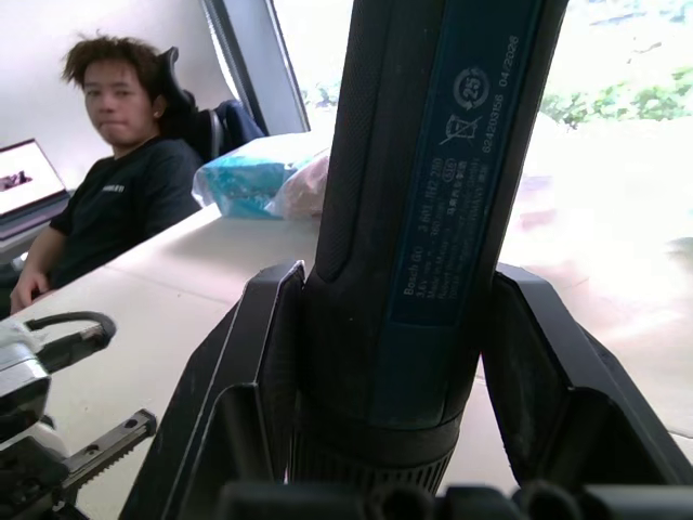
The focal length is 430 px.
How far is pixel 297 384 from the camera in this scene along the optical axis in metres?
0.083

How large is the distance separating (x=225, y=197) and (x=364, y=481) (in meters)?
0.637

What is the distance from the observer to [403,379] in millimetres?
76

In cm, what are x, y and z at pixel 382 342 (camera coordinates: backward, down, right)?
(-7.4, 1.5, 0.6)

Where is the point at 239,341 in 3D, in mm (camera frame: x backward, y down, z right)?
(-65, 13, -16)

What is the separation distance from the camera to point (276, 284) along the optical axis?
78 mm

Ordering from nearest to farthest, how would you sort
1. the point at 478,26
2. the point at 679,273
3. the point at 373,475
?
1. the point at 478,26
2. the point at 373,475
3. the point at 679,273

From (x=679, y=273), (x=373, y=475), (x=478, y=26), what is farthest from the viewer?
(x=679, y=273)

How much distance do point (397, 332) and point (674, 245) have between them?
14.51 inches

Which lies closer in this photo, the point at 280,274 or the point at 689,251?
the point at 280,274

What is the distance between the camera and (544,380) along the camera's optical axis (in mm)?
62

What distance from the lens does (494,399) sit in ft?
0.259

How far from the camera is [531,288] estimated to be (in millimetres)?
71

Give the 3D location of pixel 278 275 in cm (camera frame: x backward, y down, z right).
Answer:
(-8.3, 0.4, -1.3)

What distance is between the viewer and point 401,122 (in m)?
0.064

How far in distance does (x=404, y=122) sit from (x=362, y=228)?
0.058 feet

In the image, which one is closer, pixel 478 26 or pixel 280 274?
pixel 478 26

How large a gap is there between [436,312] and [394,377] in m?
0.014

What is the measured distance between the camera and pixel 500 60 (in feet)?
0.203

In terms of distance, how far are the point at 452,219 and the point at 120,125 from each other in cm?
127.2

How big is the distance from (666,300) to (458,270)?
298 millimetres

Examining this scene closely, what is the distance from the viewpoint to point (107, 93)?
1083 mm

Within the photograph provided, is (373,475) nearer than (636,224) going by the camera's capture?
Yes
